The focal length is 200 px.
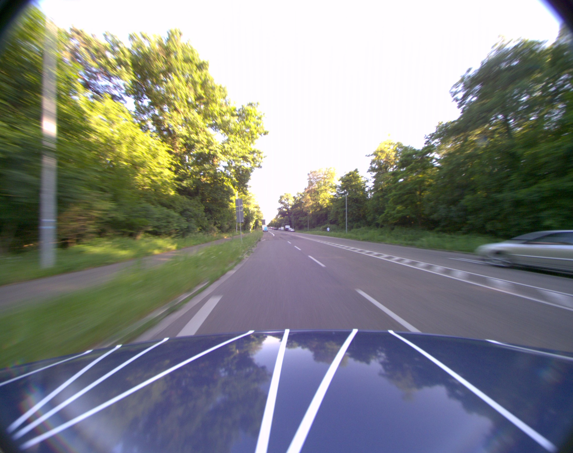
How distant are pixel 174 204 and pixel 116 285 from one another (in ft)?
49.1

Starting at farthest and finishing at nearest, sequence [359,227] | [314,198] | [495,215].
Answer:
[314,198] > [359,227] > [495,215]

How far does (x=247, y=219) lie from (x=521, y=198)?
44115 millimetres

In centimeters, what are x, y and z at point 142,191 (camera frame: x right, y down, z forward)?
(-1245, -316, 1726)

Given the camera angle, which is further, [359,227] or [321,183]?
[321,183]

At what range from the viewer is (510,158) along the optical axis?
17.3 meters

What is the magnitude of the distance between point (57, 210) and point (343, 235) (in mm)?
30627

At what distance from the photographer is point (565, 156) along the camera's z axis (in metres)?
11.6

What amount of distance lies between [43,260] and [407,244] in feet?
70.8

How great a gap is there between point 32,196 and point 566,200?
24.9m

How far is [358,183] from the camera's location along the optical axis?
47.3m

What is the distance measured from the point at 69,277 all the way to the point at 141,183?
488 inches

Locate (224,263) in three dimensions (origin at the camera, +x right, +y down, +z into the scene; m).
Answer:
(-2.50, 1.38, 7.94)

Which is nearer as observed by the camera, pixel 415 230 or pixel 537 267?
pixel 537 267

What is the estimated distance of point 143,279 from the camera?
15.6 ft

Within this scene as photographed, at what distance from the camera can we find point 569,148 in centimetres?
1109

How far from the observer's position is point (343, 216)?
160ft

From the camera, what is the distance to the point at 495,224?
52.5 ft

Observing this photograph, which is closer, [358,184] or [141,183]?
[141,183]

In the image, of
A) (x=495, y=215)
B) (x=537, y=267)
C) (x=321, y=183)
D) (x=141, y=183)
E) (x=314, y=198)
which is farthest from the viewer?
(x=314, y=198)

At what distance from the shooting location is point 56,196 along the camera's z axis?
6.29 m

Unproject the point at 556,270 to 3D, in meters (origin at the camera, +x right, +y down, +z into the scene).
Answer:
(8.03, 1.24, 6.01)

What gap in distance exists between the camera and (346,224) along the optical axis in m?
47.5
